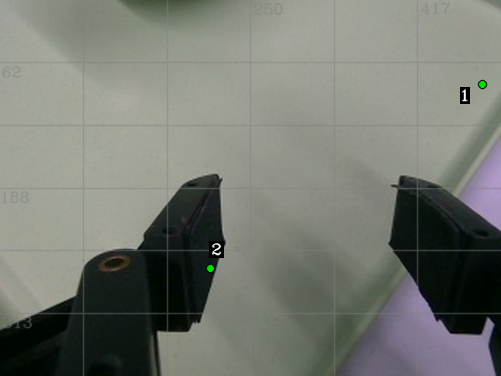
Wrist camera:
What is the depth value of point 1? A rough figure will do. 6 in
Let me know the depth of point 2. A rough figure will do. 4 in
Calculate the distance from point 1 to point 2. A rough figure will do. 6 in
